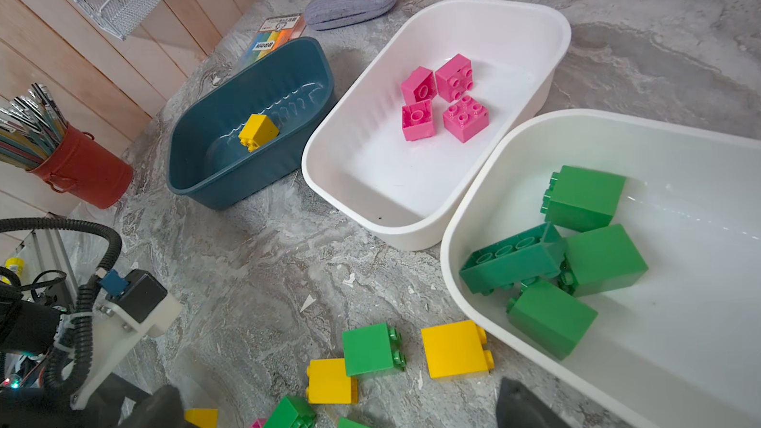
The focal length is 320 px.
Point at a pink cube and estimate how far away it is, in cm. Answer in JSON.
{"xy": [464, 116], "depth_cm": 31.5}
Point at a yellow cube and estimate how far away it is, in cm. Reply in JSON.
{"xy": [454, 352], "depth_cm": 22.5}
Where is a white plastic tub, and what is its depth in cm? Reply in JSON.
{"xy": [695, 356], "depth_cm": 19.6}
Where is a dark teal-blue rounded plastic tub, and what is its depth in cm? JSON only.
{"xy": [285, 87], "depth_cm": 47.9}
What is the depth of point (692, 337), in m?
0.200
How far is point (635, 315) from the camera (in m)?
0.216
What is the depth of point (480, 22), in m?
0.332
